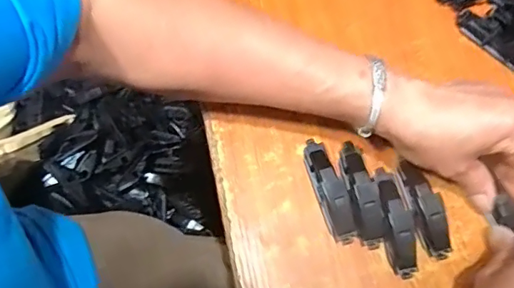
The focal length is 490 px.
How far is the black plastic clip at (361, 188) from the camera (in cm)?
37.0
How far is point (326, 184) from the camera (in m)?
0.36
